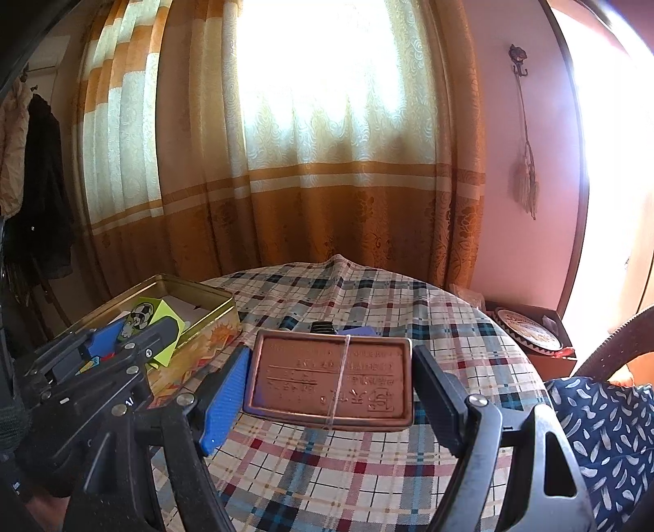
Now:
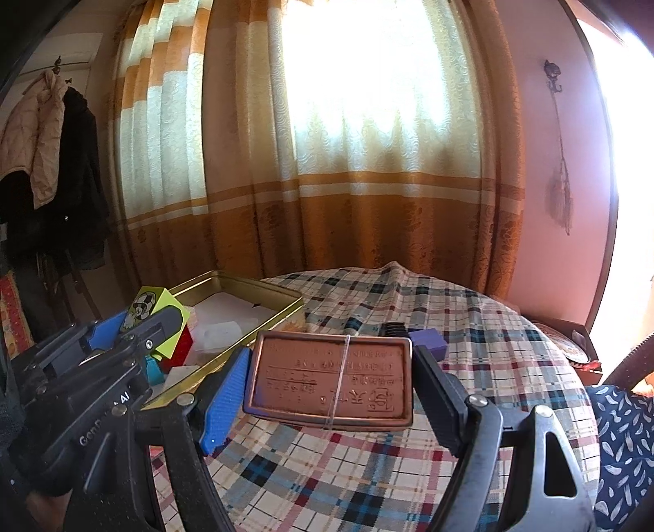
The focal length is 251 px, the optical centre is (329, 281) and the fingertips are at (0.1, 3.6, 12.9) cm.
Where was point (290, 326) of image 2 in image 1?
[222, 328]
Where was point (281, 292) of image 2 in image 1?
[215, 293]
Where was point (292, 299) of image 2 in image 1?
[223, 300]
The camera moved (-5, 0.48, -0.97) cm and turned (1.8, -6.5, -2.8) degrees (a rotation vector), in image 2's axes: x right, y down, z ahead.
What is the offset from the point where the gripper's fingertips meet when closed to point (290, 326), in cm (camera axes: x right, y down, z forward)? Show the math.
In image 1: (222, 328)
Lens distortion: too large to triangulate
Estimated depth ≈ 28.4 cm
Right of the camera = (x - centre x) · depth / focal length = (290 - 329) · 28.4 / 251 = -4.4 cm
Down from the camera = (y - centre y) · depth / focal length = (326 - 281) · 28.4 / 251 = 5.1 cm
Offset = (right, down, depth) - fingertips = (-4.4, 5.1, 28.4) - (0.1, 3.6, 12.9) = (-4.5, 1.5, 15.5) cm
Would the fingertips close on that exact spot? no
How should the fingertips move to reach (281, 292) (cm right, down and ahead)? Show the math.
In image 1: (215, 293)
Lens distortion: too large to triangulate
Estimated depth ≈ 32.9 cm
Right of the camera = (x - centre x) · depth / focal length = (281 - 329) · 32.9 / 251 = -6.3 cm
Down from the camera = (y - centre y) · depth / focal length = (292 - 281) · 32.9 / 251 = 1.4 cm
Offset = (right, down, depth) - fingertips = (-6.3, 1.4, 32.9) - (0.1, 3.6, 12.9) = (-6.4, -2.2, 20.0) cm
Would the fingertips close on that exact spot? no
